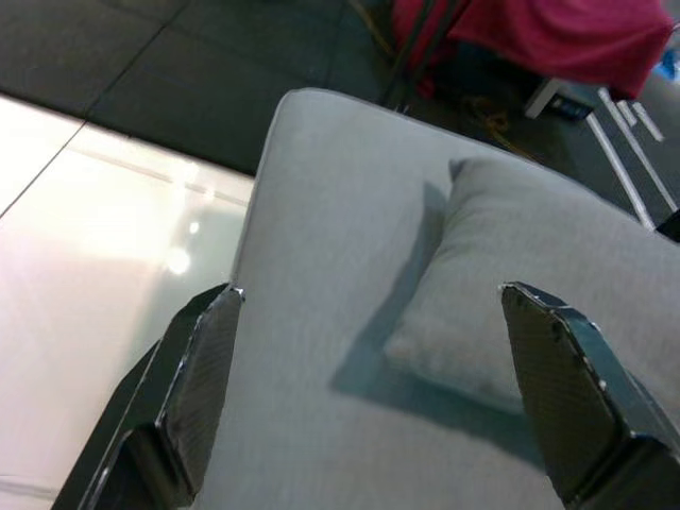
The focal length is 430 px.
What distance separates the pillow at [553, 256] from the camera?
359 millimetres
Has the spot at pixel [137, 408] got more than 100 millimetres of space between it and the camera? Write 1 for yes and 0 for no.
0
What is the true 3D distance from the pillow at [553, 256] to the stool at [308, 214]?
234 millimetres
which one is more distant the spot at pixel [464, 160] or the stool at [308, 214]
the spot at pixel [464, 160]
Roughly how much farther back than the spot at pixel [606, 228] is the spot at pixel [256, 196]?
78 millimetres
